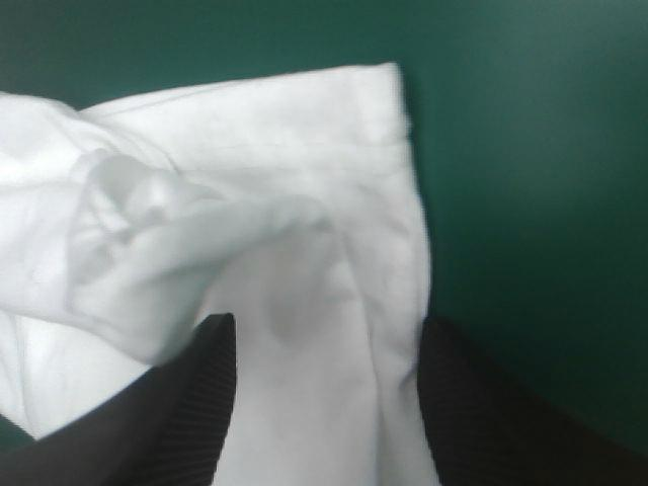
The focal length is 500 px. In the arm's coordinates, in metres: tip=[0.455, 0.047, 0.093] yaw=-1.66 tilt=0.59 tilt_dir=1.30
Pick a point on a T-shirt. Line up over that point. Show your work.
T-shirt: at (305, 152)
Going straight down, the gripper lands at: (342, 340)
Offset right in the image ≈ -0.014 m
Offset up in the image ≈ 0.046 m
Image right, in the arm's axes = (cos(yaw), sin(yaw)) = (cos(-1.66), sin(-1.66)) = (-0.089, -0.996)
Image up, in the arm's axes = (-sin(yaw), cos(yaw)) = (0.996, -0.089)
Move = offset right × image right + offset up × image up = -0.014 × (-0.089, -0.996) + 0.046 × (0.996, -0.089) = (0.047, 0.010) m
Goal = tip + move = (0.455, 0.047) + (0.047, 0.010) = (0.502, 0.057) m
Length of the move = √(0.047² + 0.010²) = 0.048 m
Lined up before the move (within 0.02 m)? 0.048 ≥ 0.02, so no
